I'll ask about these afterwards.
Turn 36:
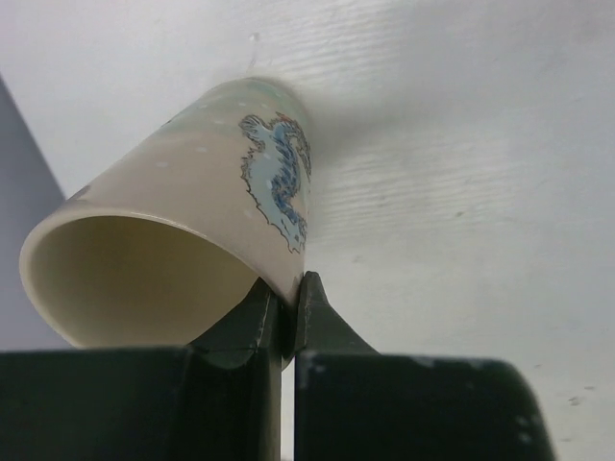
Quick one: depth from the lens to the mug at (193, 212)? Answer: 4.0 inches
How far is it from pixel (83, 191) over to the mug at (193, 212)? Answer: 1.4 inches
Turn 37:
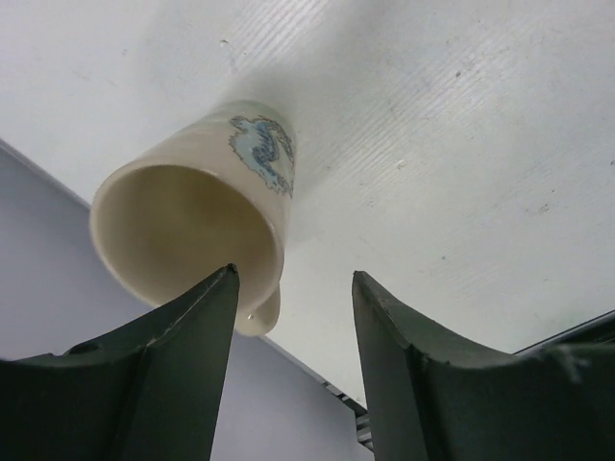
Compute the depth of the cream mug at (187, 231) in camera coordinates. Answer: 9.0 inches
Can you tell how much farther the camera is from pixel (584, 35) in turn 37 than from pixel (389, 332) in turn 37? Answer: 5.7 inches
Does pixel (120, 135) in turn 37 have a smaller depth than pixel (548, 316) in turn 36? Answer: no
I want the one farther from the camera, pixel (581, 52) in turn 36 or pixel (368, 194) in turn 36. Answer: pixel (368, 194) in turn 36
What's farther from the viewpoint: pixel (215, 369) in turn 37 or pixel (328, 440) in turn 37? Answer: pixel (328, 440) in turn 37
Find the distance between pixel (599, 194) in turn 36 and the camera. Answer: 8.1 inches
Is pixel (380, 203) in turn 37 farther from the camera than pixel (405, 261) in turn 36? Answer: yes
